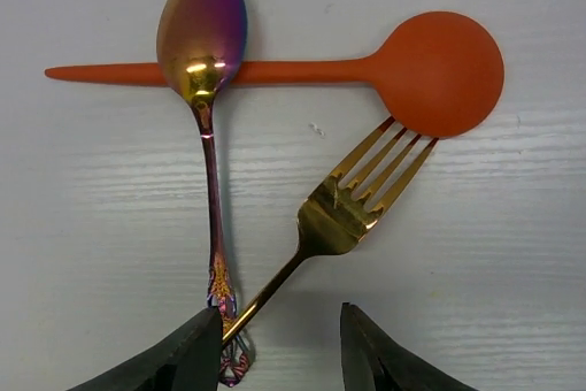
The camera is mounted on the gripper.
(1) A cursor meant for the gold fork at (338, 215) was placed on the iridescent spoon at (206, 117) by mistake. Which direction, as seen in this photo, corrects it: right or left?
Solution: Right.
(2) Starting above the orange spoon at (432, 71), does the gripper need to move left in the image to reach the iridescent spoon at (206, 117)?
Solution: Yes.
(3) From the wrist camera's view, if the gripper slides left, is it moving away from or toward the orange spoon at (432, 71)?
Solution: Away from.
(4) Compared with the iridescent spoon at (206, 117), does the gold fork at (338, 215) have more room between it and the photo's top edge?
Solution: Yes.
